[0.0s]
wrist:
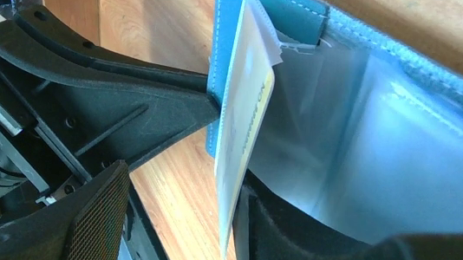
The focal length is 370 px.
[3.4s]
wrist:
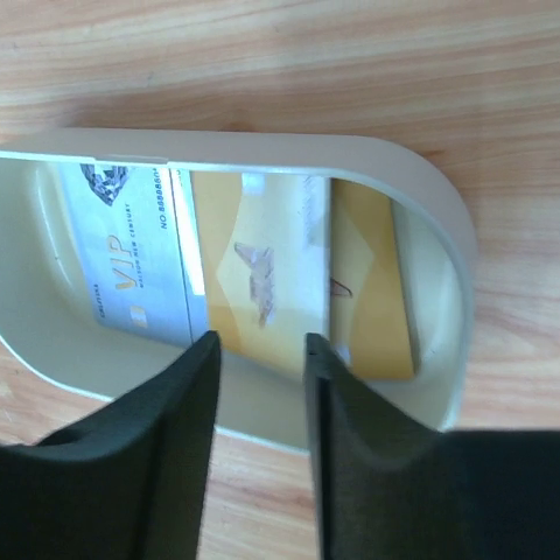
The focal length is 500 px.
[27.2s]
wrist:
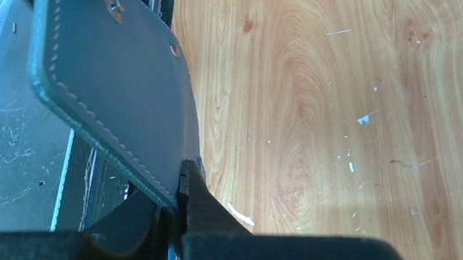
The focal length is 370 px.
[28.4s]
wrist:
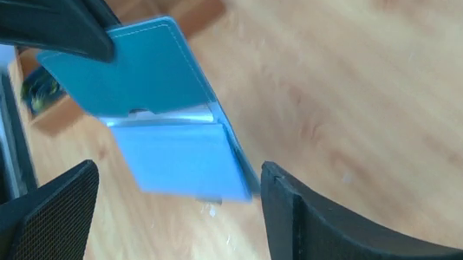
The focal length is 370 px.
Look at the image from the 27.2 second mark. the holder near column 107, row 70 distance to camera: 3.3 inches.
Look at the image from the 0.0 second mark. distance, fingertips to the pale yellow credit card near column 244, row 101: 1.9 inches.
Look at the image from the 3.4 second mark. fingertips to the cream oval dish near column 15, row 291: 5.0 inches.
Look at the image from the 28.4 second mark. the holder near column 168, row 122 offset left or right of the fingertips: 0.4 inches to the left.
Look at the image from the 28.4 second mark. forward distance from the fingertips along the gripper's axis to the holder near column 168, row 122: 2.7 inches.
